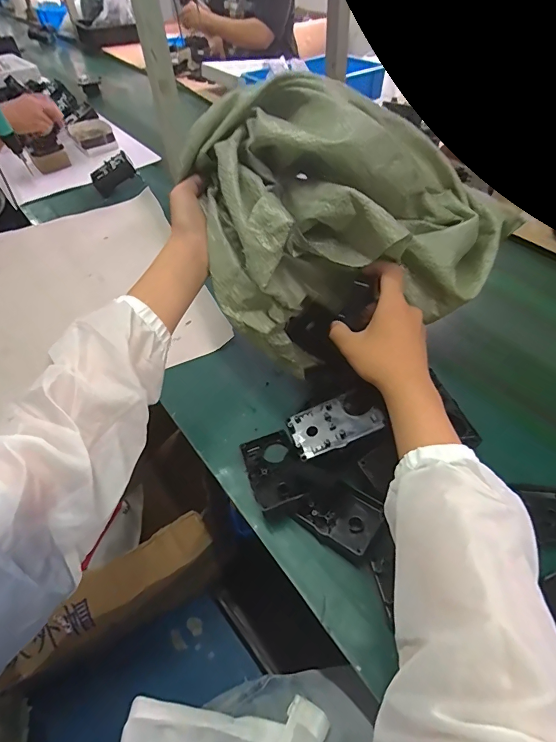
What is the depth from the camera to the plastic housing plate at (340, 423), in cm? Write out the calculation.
Opposite edges: (295, 447), (381, 410)
True size parallel to the image plane ≈ 10.2 cm
Apparent size = √((381 − 295)² + (447 − 410)²) = 94 px
Focal length ≈ 400 px
Distance = focal length × true size / apparent size = 400 × 10.2 / 94 = 43.4 cm
